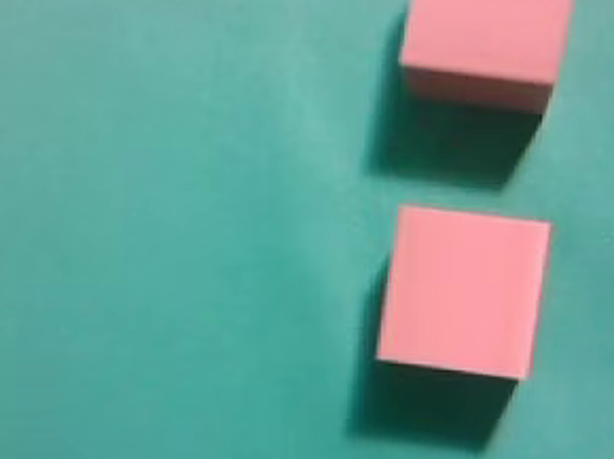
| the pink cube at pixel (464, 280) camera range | 20cm |
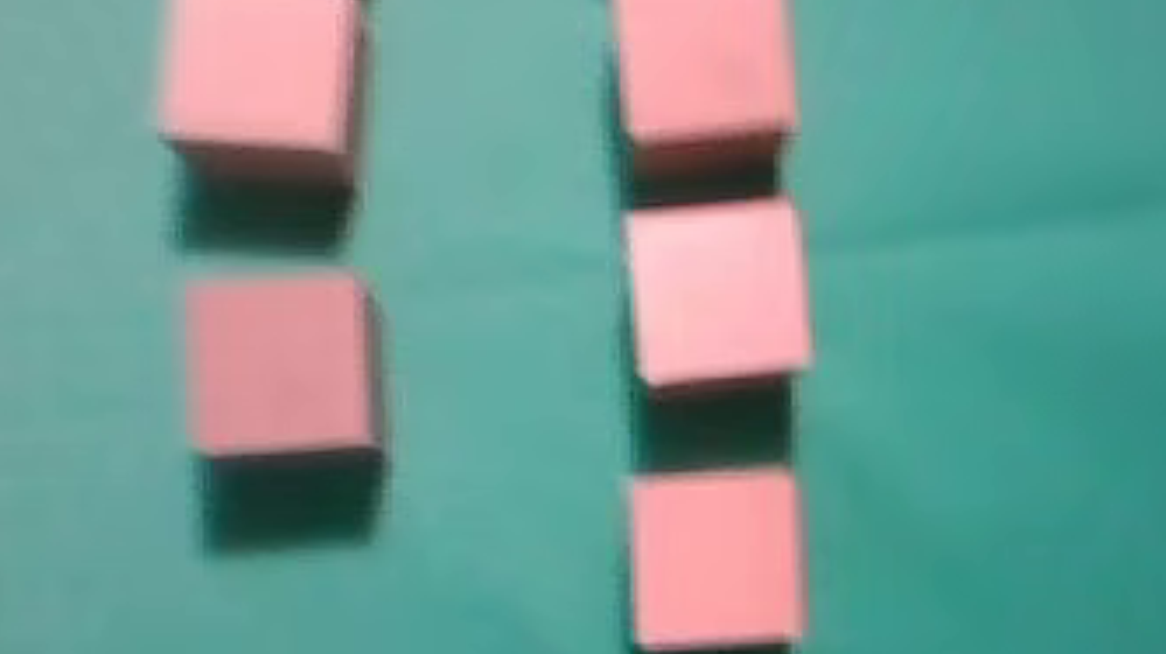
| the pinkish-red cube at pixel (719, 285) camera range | 31cm |
